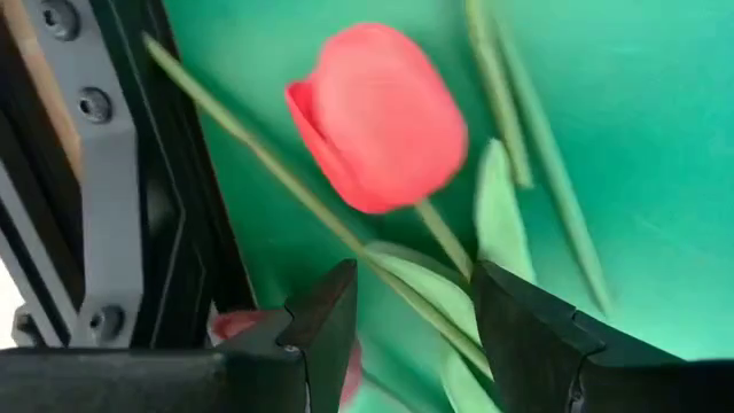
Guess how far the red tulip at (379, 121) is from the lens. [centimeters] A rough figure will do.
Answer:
10 centimetres.
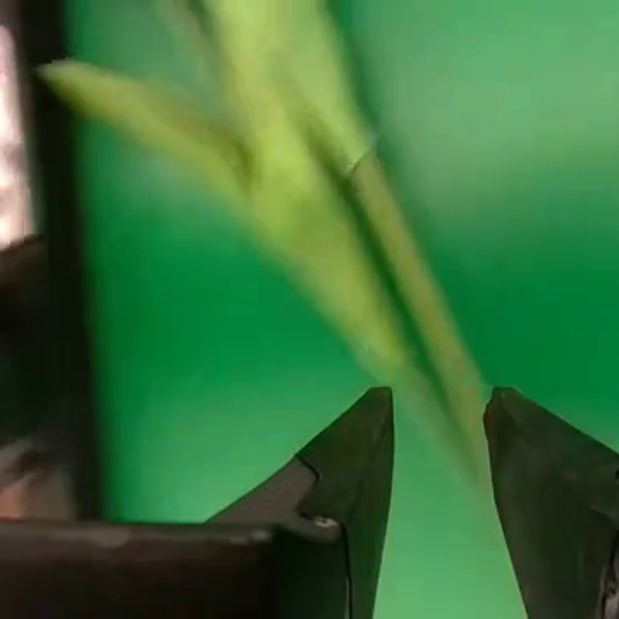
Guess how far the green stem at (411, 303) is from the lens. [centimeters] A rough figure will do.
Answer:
14 centimetres.
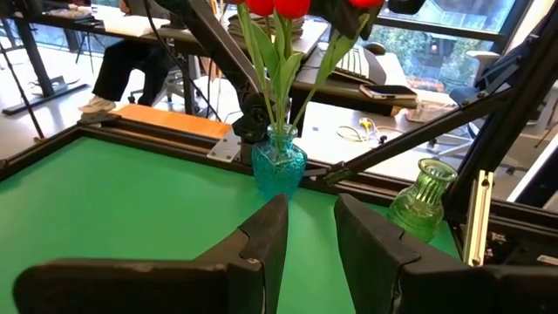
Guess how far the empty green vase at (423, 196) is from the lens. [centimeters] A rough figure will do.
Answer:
39 centimetres.
